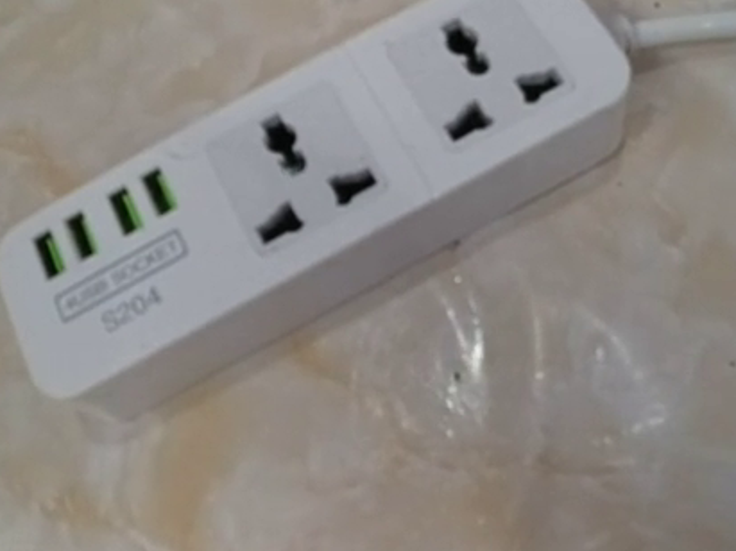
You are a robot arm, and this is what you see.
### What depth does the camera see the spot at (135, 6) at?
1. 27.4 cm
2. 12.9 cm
1

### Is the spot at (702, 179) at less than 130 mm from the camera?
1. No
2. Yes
1

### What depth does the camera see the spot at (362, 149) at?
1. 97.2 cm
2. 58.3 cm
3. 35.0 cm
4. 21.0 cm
4

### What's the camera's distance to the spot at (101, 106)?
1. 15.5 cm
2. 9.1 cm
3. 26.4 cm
3

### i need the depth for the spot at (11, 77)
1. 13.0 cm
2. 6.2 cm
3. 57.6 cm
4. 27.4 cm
4

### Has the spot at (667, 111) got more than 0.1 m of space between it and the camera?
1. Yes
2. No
1

